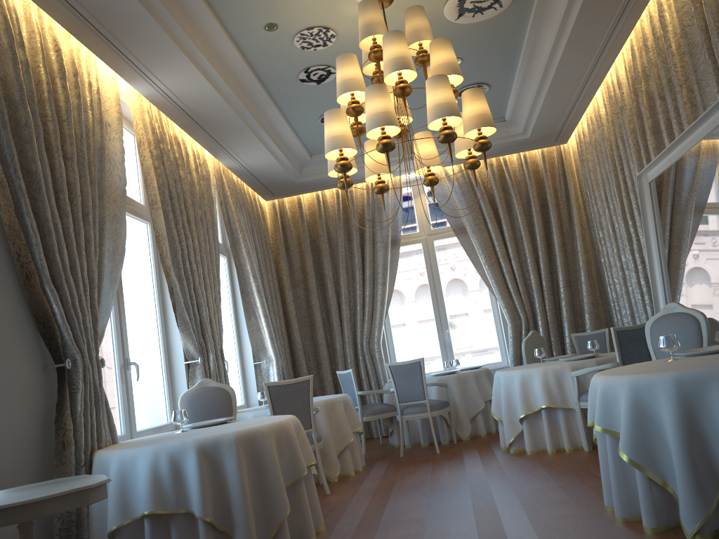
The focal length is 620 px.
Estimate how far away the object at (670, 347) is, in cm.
406.0
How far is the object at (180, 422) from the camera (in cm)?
472.1
